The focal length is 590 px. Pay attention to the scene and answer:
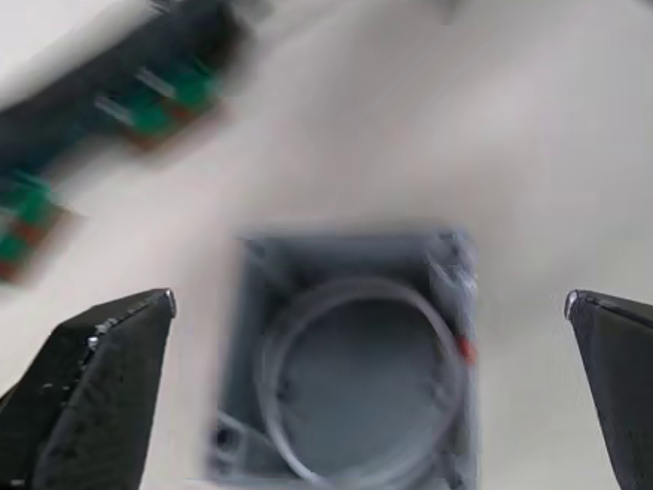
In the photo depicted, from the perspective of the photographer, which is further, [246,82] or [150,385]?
[246,82]

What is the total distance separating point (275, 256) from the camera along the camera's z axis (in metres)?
0.183

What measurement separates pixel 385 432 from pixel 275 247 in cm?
6.5

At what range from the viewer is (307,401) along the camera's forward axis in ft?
0.610

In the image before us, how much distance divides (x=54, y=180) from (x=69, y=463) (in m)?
0.231

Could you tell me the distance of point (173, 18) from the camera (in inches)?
10.16

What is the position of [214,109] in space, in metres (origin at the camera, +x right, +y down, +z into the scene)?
(-0.052, -0.064, 0.275)

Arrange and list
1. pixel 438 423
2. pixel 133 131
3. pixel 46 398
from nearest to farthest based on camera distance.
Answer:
pixel 46 398 < pixel 438 423 < pixel 133 131

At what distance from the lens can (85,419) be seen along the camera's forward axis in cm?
6.4

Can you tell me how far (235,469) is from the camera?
150 millimetres

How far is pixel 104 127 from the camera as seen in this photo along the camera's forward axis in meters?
0.256

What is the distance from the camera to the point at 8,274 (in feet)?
0.780

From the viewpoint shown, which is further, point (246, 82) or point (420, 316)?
point (246, 82)

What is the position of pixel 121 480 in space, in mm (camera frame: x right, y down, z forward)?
(-27, 30, 74)

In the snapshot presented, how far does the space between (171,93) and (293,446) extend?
16.3 cm

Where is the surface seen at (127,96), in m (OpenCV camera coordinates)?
(-0.087, -0.065, 0.254)

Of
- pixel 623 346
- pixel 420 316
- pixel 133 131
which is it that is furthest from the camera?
pixel 133 131

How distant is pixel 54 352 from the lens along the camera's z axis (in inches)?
2.71

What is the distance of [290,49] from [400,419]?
188mm

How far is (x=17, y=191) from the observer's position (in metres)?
0.249

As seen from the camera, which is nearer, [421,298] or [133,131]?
[421,298]

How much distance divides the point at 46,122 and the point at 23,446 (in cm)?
22.3

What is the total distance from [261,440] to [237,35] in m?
0.193
